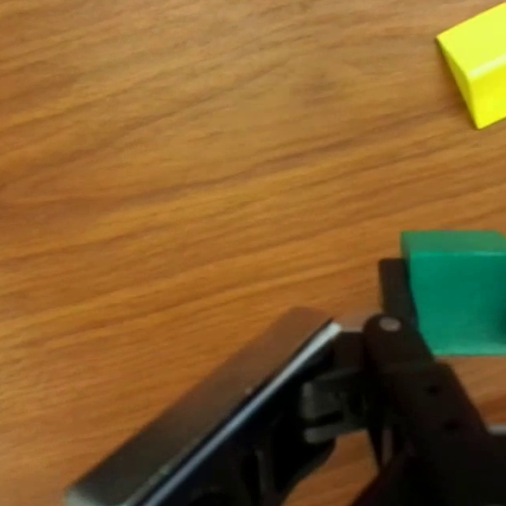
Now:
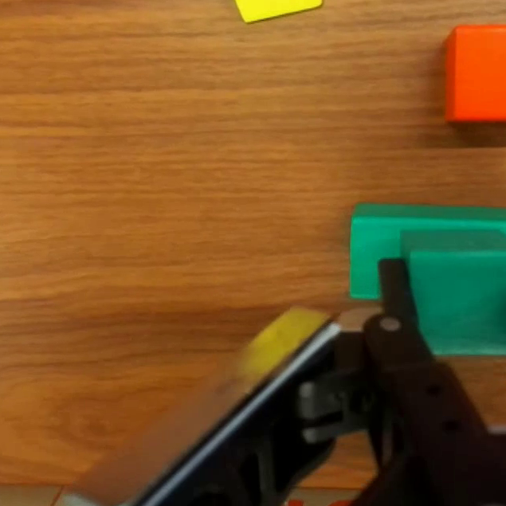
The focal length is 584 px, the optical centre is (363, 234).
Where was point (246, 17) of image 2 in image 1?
[479, 125]
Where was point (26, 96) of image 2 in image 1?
[281, 248]
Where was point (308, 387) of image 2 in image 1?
on the gripper
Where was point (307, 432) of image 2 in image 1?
on the gripper
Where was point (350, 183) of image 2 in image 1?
out of view
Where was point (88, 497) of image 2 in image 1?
on the gripper
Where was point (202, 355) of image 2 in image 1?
hidden
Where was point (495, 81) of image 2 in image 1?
out of view
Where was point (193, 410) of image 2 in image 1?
on the gripper
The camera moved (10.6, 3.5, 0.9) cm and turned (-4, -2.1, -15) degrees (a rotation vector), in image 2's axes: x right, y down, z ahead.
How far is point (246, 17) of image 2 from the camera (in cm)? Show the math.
In image 1: (479, 125)
Lens distortion: small
Without the rotation = (479, 125) rotated by (4, 2.1, 15) degrees = (533, 119)
Disparity in x = 533 - 246 = 287 px
Pixels from centre = 533 - 363 = 170 px
Depth = (focal length * move right - pixels from centre * move ahead) / disparity = (584 * 10.6 - 170 * 0.9) / 287 = (6190.4 - 153) / 287 = 6037.4 / 287 = 21.0 cm
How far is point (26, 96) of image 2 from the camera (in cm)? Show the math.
In image 1: (281, 248)
Lens distortion: small
Without the rotation = (281, 248) rotated by (4, 2.1, 15) degrees = (307, 189)
Disparity in x = 307 - 26 = 281 px
Pixels from centre = 307 - 363 = -56 px
Depth = (focal length * move right - pixels from centre * move ahead) / disparity = (584 * 10.6 - (-56) * 0.9) / 281 = (6190.4 - (-50.4)) / 281 = 6240.8 / 281 = 22.2 cm
